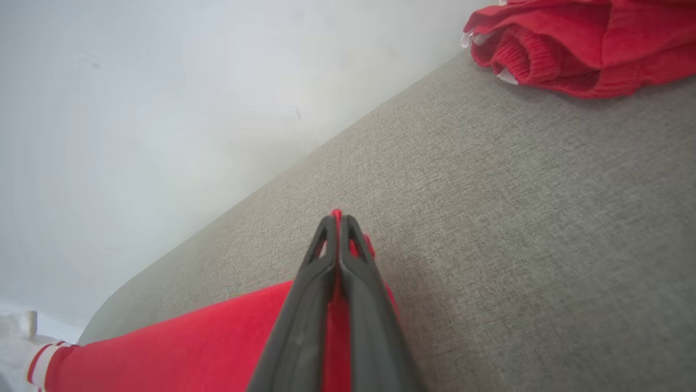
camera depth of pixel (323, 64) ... 334 millimeters
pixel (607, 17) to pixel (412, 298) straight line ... 157 millimeters
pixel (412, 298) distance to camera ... 125 millimeters
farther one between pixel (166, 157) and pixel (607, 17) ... pixel (166, 157)
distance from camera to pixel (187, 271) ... 272 millimeters
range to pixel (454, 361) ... 102 millimeters
